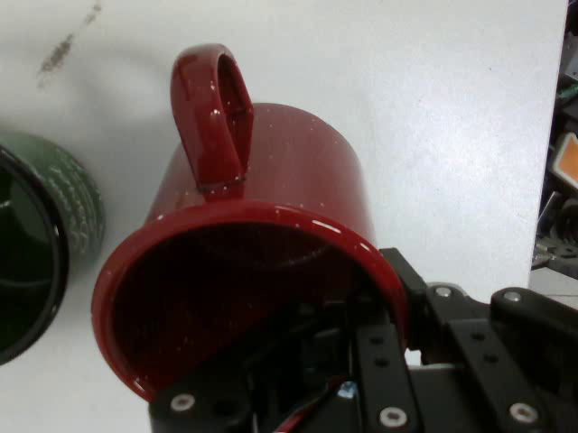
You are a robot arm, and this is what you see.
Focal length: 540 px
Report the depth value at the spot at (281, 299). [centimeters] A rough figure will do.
23 centimeters
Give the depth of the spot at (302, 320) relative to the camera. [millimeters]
143 millimeters
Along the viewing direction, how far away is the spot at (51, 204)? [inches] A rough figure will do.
8 inches
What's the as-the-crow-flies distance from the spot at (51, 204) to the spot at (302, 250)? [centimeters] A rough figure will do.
10 centimeters
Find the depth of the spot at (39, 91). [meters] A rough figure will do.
0.26 meters
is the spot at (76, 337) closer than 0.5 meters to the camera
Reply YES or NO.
YES
